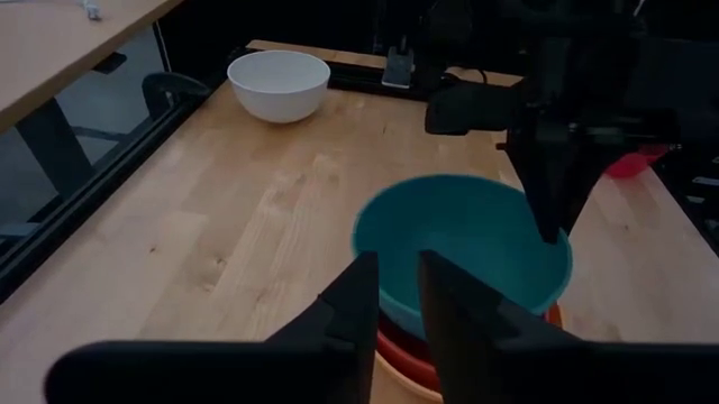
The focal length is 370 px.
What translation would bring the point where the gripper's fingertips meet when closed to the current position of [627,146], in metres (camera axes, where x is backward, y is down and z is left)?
(-0.118, -0.056, -0.158)

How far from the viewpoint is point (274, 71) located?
0.620m

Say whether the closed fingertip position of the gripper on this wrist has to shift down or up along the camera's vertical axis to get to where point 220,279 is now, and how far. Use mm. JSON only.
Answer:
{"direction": "down", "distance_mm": 55}

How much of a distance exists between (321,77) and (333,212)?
0.887ft

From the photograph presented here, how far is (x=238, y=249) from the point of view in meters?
0.388

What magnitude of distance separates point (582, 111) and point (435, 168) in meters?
0.300

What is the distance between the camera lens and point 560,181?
236 millimetres

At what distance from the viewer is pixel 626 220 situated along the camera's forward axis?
18.55 inches

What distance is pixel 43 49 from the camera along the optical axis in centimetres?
70.6

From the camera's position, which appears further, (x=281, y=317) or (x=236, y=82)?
(x=236, y=82)

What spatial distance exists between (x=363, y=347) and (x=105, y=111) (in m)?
2.570

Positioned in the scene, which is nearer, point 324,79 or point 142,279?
point 142,279

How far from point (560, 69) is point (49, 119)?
131.9 centimetres

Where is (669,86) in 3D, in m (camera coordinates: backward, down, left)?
(-0.185, -0.061, -0.158)

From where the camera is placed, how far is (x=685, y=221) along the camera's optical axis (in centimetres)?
47.9

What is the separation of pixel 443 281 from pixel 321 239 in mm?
332

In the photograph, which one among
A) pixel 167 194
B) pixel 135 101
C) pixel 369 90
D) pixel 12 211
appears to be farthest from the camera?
pixel 135 101

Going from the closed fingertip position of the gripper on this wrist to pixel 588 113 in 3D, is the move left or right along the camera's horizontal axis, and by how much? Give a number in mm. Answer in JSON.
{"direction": "right", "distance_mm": 129}

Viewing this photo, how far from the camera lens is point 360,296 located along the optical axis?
0.243 feet

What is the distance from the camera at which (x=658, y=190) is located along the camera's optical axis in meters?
0.525

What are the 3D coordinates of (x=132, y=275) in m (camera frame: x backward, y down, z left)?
(-0.355, 0.069, 0.227)

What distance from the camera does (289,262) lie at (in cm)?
38.2

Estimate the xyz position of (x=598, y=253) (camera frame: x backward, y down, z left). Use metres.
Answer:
(-0.423, 0.056, -0.277)

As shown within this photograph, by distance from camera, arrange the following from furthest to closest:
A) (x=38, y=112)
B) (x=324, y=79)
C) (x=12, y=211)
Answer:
(x=12, y=211) > (x=38, y=112) > (x=324, y=79)

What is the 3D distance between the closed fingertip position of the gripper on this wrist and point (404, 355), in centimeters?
15.7

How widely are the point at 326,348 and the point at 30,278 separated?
44.2cm

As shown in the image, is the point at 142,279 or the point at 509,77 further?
the point at 509,77
